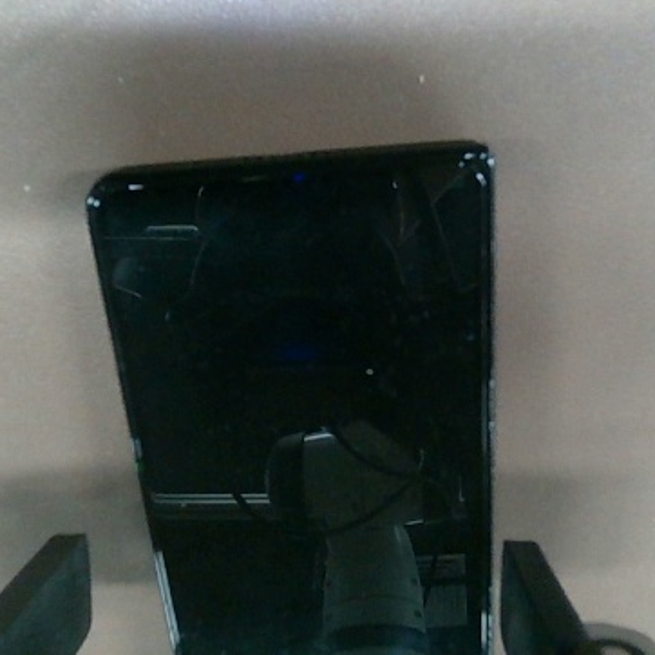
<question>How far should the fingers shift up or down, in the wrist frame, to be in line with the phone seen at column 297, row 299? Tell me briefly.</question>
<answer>Should be 2.5 inches up.</answer>
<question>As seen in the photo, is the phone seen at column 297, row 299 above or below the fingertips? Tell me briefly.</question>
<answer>The phone seen at column 297, row 299 appears above the fingertips in the photo.</answer>
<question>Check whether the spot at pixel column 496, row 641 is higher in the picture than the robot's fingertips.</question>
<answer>No.</answer>
